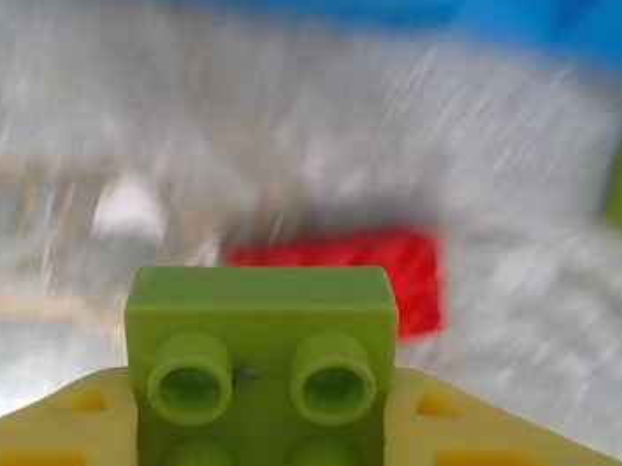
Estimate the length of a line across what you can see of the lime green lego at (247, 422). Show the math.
Physical span: about 2.6 cm
Opposite edges: (139, 422), (382, 422)
Span in the image = 382 - 139 = 243 px
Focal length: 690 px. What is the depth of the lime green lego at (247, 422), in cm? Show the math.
Distance from the camera = focal length * physical span / span in the image = 690 * 2.6 / 243 = 7.4 cm
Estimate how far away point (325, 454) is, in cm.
8.3
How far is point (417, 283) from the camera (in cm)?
20.4
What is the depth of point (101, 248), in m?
0.20
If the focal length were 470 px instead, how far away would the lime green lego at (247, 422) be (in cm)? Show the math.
Distance from the camera = focal length * physical span / span in the image = 470 * 2.6 / 243 = 5.0 cm
